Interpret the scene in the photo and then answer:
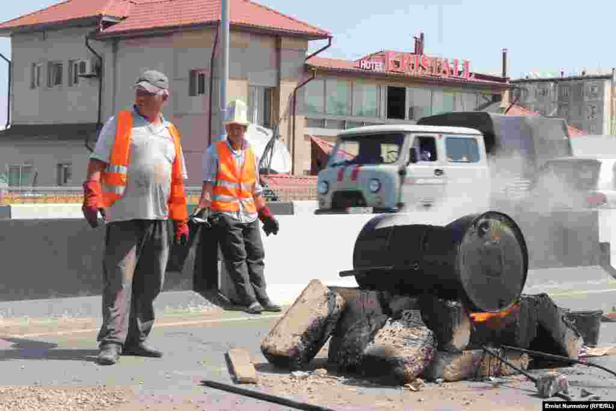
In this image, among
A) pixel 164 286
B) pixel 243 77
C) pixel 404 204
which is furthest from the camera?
pixel 243 77

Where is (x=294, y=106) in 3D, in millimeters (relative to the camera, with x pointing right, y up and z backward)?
(-549, 4023, -49719)

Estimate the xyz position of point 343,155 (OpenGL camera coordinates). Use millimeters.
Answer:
(658, 918, -22562)

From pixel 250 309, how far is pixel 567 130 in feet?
60.7

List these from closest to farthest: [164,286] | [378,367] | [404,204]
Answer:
1. [378,367]
2. [164,286]
3. [404,204]

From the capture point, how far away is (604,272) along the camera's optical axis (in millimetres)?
15930

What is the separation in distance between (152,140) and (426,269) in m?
2.03

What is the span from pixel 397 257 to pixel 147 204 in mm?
1707

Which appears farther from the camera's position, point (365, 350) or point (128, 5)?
point (128, 5)

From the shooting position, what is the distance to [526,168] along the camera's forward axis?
26.0m

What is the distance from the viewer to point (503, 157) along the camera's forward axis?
25875 millimetres

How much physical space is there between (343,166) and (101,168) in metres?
14.3

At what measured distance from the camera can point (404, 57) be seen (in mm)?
55125

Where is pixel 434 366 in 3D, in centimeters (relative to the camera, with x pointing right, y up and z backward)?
(77, -98, -748)

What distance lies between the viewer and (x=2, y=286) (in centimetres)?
992

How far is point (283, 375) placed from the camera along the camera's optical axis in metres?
7.67

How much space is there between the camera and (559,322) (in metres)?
8.26

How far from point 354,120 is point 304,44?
5066 mm

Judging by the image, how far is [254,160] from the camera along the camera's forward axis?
1141 centimetres

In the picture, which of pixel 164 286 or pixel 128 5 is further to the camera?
pixel 128 5

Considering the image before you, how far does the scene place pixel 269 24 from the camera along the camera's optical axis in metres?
47.9

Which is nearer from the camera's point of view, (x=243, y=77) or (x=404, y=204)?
(x=404, y=204)

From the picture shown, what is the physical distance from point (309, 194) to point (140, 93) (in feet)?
104
